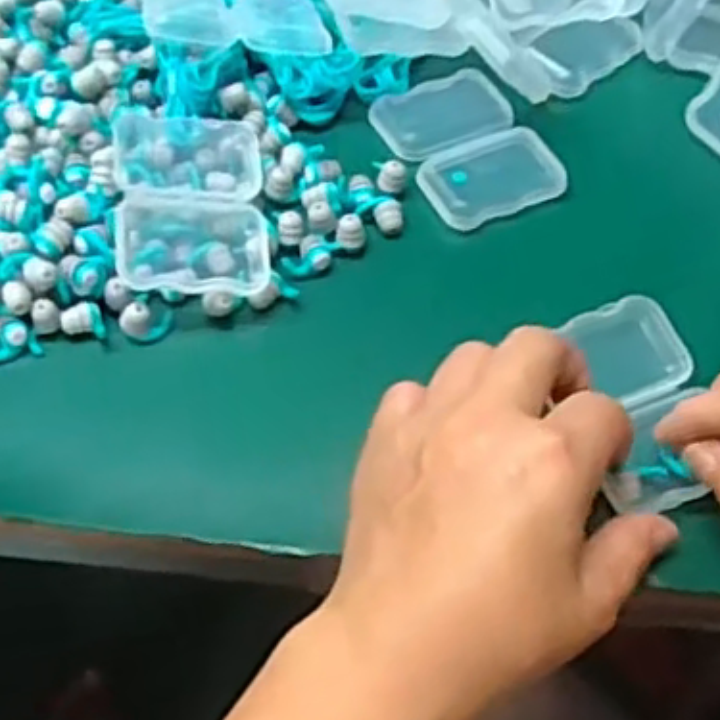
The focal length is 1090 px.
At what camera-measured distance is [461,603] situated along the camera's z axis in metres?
0.293

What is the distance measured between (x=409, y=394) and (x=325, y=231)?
9.4 cm

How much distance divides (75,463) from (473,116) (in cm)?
22.6

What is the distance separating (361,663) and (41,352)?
0.177m

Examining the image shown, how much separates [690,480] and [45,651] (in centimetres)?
98.5

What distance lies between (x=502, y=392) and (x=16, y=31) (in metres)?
0.265

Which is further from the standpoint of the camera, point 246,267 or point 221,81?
point 221,81

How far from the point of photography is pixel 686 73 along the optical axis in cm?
49.7

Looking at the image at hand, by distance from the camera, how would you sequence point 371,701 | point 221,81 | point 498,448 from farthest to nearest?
point 221,81 > point 498,448 > point 371,701

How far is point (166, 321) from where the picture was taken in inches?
15.77

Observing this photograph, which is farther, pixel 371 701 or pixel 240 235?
pixel 240 235

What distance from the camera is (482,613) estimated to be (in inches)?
11.60

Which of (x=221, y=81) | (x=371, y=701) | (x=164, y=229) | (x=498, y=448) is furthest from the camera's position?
(x=221, y=81)

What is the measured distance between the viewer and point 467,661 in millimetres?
293

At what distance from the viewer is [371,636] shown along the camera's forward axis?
11.52 inches

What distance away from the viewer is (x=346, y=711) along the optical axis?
0.922ft

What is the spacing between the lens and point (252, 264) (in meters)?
0.406

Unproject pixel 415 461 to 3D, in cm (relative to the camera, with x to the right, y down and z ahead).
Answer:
(1.6, 3.0, 32.6)

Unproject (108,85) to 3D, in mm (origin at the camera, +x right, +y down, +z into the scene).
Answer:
(-100, -109, 429)

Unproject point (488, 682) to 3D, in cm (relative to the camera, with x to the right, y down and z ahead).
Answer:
(3.5, 8.7, 29.7)

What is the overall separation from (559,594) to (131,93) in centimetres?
26.7

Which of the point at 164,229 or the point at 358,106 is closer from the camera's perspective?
the point at 164,229

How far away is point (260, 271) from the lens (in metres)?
0.403
